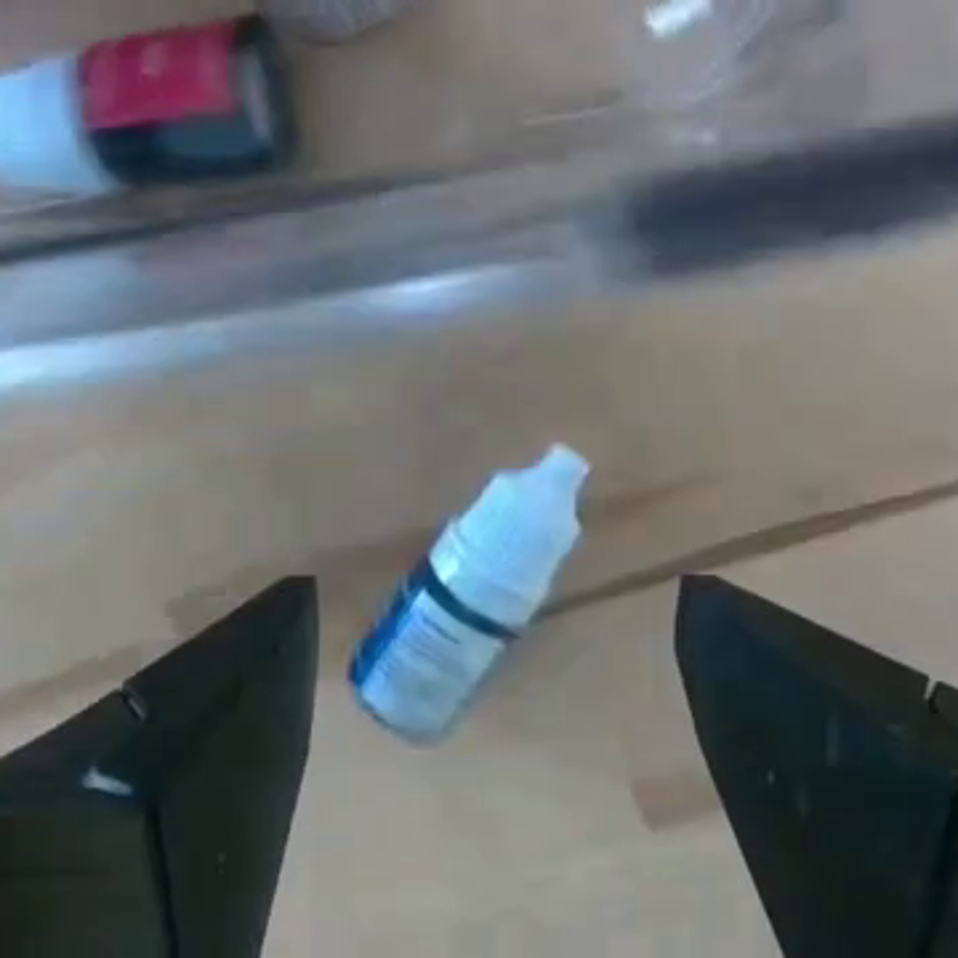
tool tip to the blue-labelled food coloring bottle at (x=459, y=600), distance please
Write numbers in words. Two centimetres.
